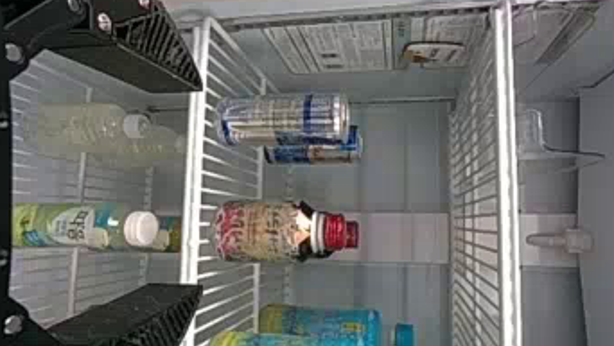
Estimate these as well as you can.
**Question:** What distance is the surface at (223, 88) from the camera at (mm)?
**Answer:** Approx. 447 mm.

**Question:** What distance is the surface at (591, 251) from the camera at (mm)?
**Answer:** Approx. 530 mm.

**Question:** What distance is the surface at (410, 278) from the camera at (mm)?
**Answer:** Approx. 649 mm.

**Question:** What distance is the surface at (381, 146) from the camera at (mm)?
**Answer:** Approx. 682 mm.

